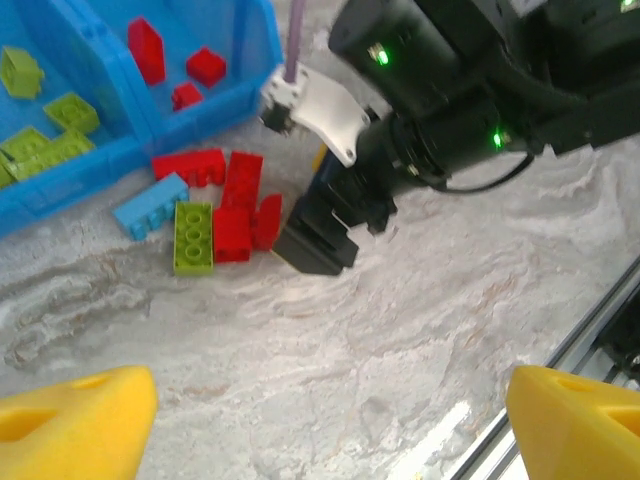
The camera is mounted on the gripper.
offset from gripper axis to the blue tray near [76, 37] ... 197 mm left, 84 mm up
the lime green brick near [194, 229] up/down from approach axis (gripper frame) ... 67 mm down
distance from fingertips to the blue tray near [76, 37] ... 343 mm
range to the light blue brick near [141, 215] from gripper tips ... 285 mm
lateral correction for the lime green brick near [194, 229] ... 118 mm left
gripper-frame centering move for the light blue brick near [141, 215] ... 157 mm left, 50 mm down
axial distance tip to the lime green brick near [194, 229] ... 243 mm
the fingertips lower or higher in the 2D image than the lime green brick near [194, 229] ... lower
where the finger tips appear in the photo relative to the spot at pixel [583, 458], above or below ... above
